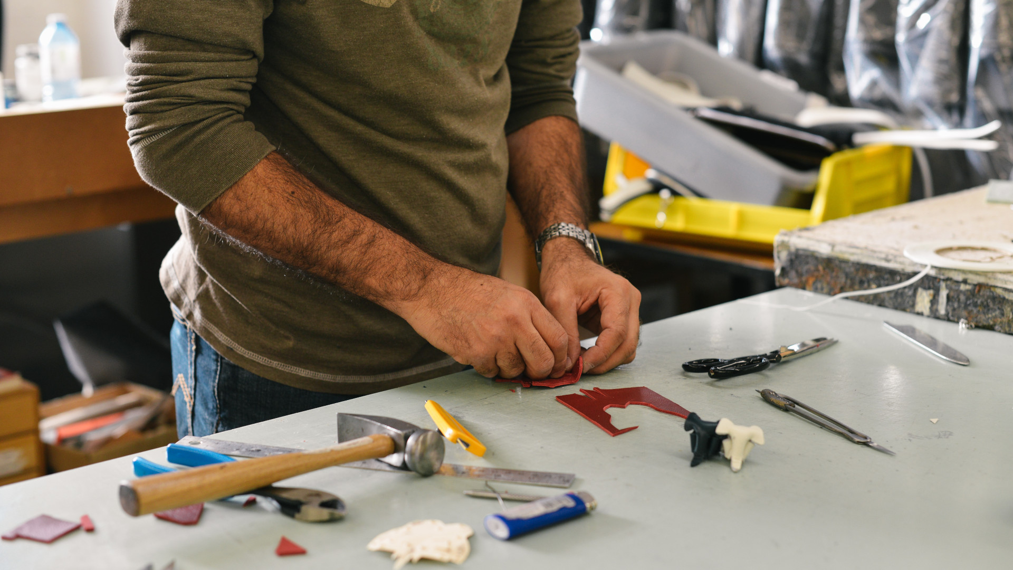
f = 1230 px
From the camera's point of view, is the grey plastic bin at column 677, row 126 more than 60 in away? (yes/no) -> yes
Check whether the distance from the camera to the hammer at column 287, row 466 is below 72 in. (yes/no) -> yes
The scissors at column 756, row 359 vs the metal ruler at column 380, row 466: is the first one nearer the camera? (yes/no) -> no
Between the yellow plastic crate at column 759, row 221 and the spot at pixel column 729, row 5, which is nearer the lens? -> the yellow plastic crate at column 759, row 221
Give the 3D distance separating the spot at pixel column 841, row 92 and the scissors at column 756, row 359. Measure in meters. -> approx. 1.081 m
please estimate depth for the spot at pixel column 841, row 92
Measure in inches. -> approx. 80.2 in
